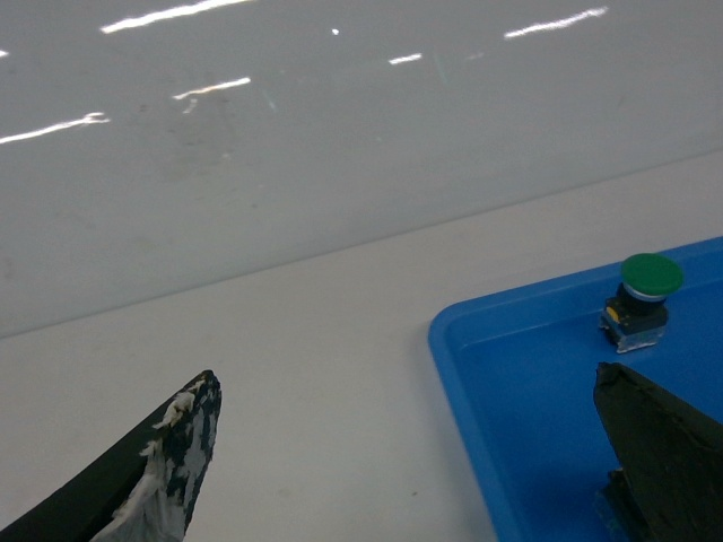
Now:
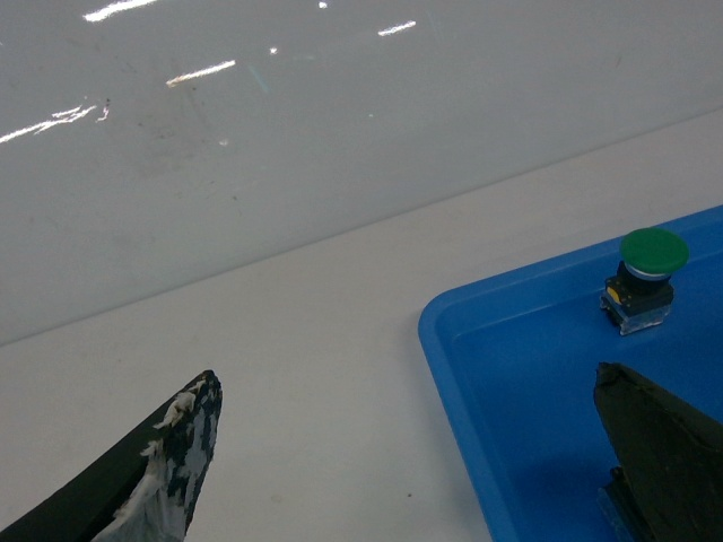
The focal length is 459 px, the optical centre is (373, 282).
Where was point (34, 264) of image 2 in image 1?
[54, 258]
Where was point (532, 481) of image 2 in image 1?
[532, 485]
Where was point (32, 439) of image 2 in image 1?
[43, 427]
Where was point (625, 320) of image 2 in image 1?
[622, 338]
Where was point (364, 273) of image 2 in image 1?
[374, 284]
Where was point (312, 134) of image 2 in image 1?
[332, 150]
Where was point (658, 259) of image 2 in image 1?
[656, 282]
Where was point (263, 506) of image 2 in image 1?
[273, 499]
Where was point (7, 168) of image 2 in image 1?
[40, 164]
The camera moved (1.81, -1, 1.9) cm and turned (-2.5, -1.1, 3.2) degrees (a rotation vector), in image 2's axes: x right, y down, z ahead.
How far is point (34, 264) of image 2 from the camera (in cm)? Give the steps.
Same point in image 1: (54, 258)
Lens distortion: small
With the camera's turn undone = (54, 258) rotated by (2.5, 1.1, -3.2) degrees = (65, 256)
Shift in x = 65 − 34 = 31 px
Pixels from centre = 65 − 373 = -308 px
Depth = (focal length × move right − pixels from centre × move ahead) ÷ shift = (459 × 1.81 − (-308) × 1.9) ÷ 31 = (830.79 − (-585.2)) ÷ 31 = 1415.99 ÷ 31 = 45.7 cm
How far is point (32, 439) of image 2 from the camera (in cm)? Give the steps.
Same point in image 1: (43, 427)
Lens distortion: small
With the camera's turn undone = (43, 427) rotated by (2.5, 1.1, -3.2) degrees = (68, 421)
Shift in x = 68 − 32 = 36 px
Pixels from centre = 68 − 373 = -305 px
Depth = (focal length × move right − pixels from centre × move ahead) ÷ shift = (459 × 1.81 − (-305) × 1.9) ÷ 36 = (830.79 − (-579.5)) ÷ 36 = 1410.29 ÷ 36 = 39.2 cm
